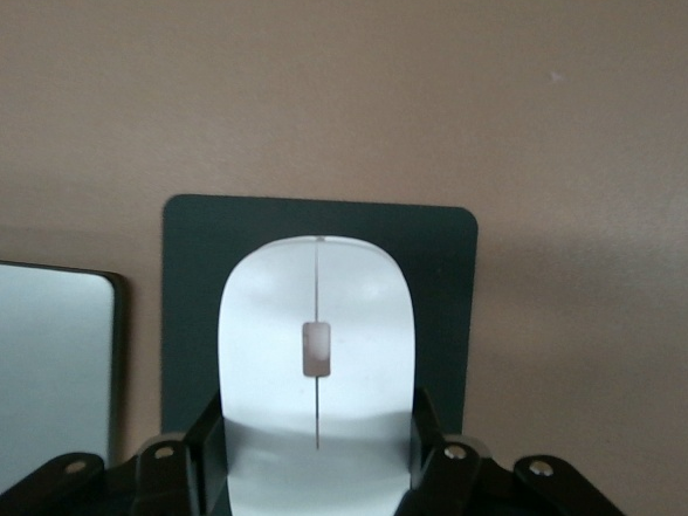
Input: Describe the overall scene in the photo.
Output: A white computer mouse sits on a dark mat with rounded corners, which lies on a plain brownish surface. Part of a silver-grey object with a dark edge shows at the left. Black gripper parts with visible screws reach in from the bottom of the view.
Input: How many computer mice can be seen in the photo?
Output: There is one computer mouse.
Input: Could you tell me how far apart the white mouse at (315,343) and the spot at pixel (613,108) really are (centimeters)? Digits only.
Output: 19.9
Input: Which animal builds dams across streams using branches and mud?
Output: The beaver builds dams from branches and mud.
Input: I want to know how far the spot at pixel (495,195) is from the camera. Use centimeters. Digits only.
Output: 23.0
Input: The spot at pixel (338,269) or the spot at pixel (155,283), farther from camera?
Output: spot at pixel (155,283)
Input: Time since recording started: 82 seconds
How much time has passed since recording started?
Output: 82 seconds
